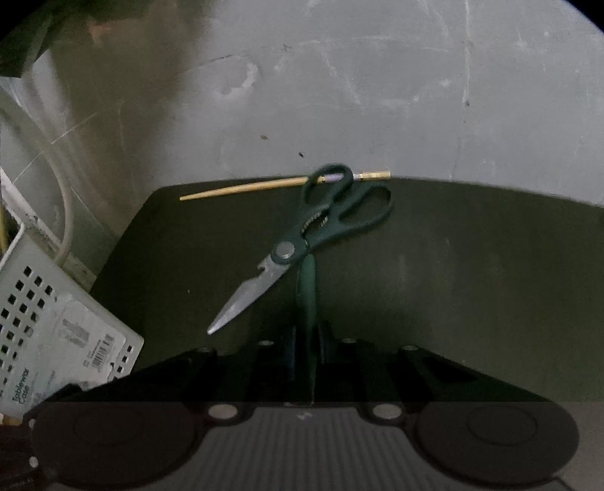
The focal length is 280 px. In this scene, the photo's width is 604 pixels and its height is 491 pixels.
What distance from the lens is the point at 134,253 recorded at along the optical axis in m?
0.258

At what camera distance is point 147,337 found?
19.4 cm

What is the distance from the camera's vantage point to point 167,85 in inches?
9.32

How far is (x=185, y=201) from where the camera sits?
29.5 centimetres

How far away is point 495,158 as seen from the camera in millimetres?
228

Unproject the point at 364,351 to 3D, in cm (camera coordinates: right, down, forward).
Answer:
(2.0, 3.2, 9.4)

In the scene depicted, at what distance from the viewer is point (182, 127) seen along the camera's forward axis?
0.284 m

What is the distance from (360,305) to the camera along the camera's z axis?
18.6cm

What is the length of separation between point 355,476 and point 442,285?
0.175 meters

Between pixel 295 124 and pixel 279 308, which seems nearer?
pixel 279 308

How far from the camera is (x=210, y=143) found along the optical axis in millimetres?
297

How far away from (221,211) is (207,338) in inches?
5.26

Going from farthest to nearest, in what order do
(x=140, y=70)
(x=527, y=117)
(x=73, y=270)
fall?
(x=73, y=270), (x=140, y=70), (x=527, y=117)

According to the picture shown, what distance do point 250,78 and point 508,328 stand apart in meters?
0.302

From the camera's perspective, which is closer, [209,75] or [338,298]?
[338,298]

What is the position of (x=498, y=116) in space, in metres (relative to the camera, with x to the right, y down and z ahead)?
(0.179, -0.134, 0.192)

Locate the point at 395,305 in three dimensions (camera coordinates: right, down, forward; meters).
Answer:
(0.060, 0.031, 0.182)

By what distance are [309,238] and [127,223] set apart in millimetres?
450

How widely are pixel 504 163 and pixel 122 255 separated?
0.421 meters

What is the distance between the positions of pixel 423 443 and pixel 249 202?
26.1cm

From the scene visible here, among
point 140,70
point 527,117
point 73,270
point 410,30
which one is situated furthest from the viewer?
point 73,270

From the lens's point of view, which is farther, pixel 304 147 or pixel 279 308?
pixel 304 147

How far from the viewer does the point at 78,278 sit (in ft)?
1.483
